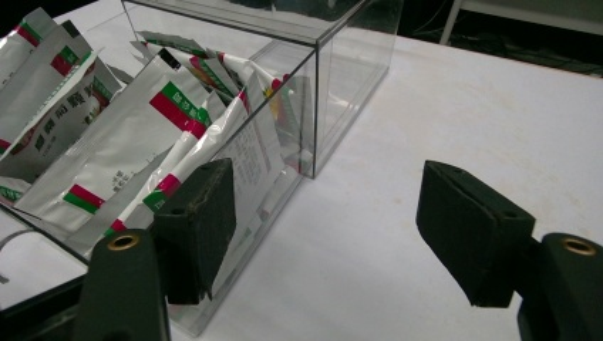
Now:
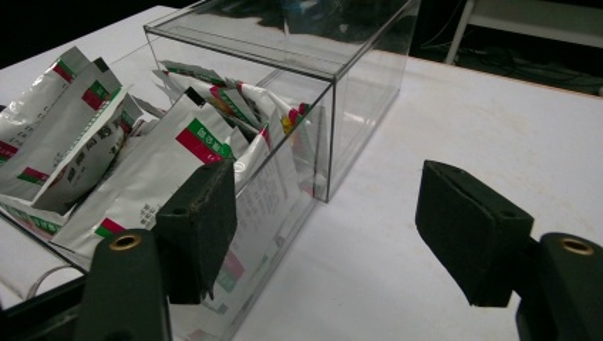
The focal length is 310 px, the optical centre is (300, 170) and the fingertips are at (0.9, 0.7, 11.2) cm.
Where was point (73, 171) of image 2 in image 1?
[42, 139]
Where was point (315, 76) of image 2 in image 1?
[297, 41]
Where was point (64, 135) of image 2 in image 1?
[32, 102]
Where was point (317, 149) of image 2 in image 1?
[302, 123]
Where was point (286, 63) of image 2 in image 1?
[268, 29]
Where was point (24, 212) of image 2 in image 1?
out of view
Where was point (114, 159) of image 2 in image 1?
[86, 127]
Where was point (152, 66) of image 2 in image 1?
[130, 37]
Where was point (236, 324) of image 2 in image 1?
[219, 298]
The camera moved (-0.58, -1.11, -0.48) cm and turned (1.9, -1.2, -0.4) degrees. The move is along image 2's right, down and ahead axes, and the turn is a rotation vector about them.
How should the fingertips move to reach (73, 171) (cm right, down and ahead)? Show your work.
Match in image 1: (42, 139)
Lens distortion: small
Without the rotation = (42, 139) rotated by (-1.9, 1.2, 0.4) degrees = (54, 148)
Parallax in y = 148 - 171 = -23 px
Pixels from centre = 148 - 170 = -22 px
Depth = (focal length × move down - pixels from centre × move ahead) / parallax = (310 × (-1.11) - (-22) × (-0.48)) / (-23) = (-344.1 - 10.56) / (-23) = -354.66 / (-23) = 15.4 cm
Right of the camera = (x - centre x) × depth / focal length = (73 - 300) × 15.4 / 310 = -11.3 cm
Down from the camera = (y - centre y) × depth / focal length = (171 - 170) × 15.4 / 310 = 0.0 cm
From the fingertips = (right, down, depth) - fingertips = (-11.3, 0.0, 15.4) - (0.9, 0.7, 11.2) = (-12.2, -0.7, 4.2) cm
Would the fingertips close on that exact spot? no
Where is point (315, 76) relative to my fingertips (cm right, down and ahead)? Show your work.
Match in image 1: (297, 41)
Lens distortion: small
Without the rotation = (297, 41) rotated by (-1.9, 1.2, 0.4) degrees = (304, 53)
Parallax in y = 53 - 76 = -23 px
Pixels from centre = 53 - 170 = -117 px
Depth = (focal length × move down - pixels from centre × move ahead) / parallax = (310 × (-1.11) - (-117) × (-0.48)) / (-23) = (-344.1 - 56.16) / (-23) = -400.26 / (-23) = 17.4 cm
Right of the camera = (x - centre x) × depth / focal length = (315 - 300) × 17.4 / 310 = 0.8 cm
Down from the camera = (y - centre y) × depth / focal length = (76 - 170) × 17.4 / 310 = -5.3 cm
From the fingertips = (right, down, depth) - fingertips = (0.8, -5.3, 17.4) - (0.9, 0.7, 11.2) = (-0.1, -6.0, 6.2) cm
Would the fingertips close on that exact spot? no
